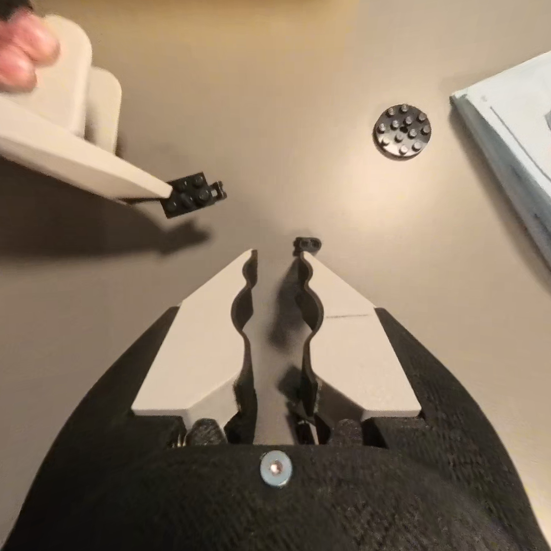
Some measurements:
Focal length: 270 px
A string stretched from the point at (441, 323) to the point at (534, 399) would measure 6.1 centimetres.
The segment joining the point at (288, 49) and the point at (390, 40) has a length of 6.3 centimetres.
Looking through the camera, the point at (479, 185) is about 15.8 centimetres away.
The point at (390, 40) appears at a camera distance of 17.1 centimetres.
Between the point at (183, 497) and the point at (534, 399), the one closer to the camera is the point at (183, 497).
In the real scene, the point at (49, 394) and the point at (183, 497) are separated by 15.3 centimetres, point to point.
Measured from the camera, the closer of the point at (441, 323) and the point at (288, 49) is the point at (441, 323).
